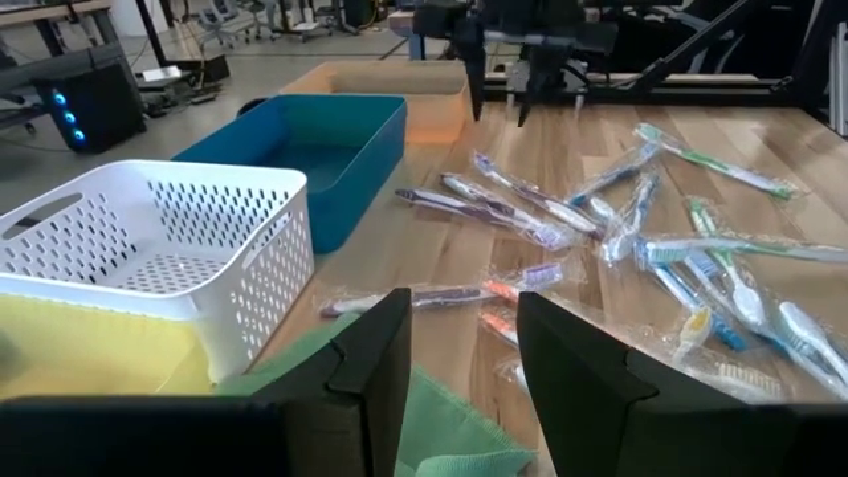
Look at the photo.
Measured from the gripper's fingertips, the closer of the white basket at (172, 240) and the yellow bin at (77, 350) is the yellow bin.
If the robot picked up the green cloth at (455, 444), it would carry it to the white basket at (172, 240) by moving it to the left in the frame.
With the green cloth at (455, 444) as reference, camera depth of the white basket at (172, 240): farther.
The green cloth at (455, 444) is the target; the vertical direction the yellow bin at (77, 350) needs to travel in the image is down.
